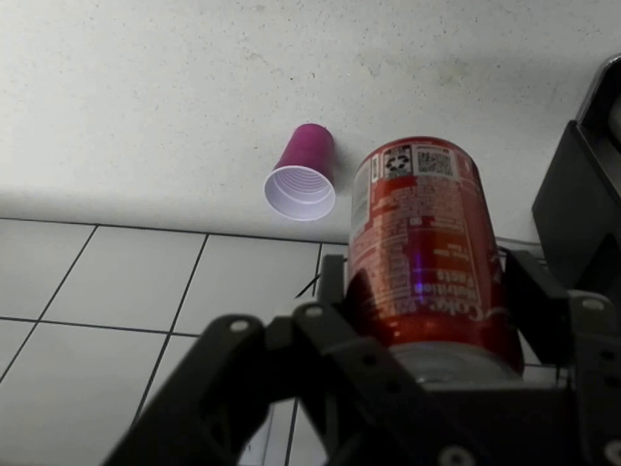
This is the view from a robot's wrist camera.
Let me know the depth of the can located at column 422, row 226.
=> 15.0 centimetres
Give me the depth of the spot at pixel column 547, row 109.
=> 58.3 centimetres
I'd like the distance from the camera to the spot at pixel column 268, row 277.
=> 78.1 centimetres
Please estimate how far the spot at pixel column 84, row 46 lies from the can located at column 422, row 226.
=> 61.0 centimetres
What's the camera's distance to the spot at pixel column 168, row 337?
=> 71.0 centimetres
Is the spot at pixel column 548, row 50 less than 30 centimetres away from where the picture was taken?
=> no
